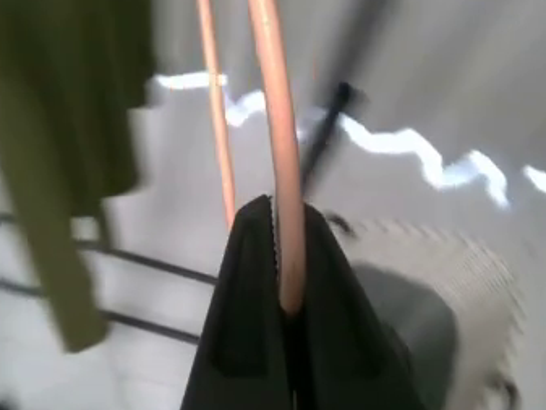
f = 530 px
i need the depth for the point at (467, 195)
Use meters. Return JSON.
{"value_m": 1.521}

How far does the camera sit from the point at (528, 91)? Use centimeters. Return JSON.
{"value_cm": 124.6}

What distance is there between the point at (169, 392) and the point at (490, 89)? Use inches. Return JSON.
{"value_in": 39.1}

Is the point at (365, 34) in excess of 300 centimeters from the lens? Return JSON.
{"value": false}

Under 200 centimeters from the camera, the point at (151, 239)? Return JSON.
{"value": true}

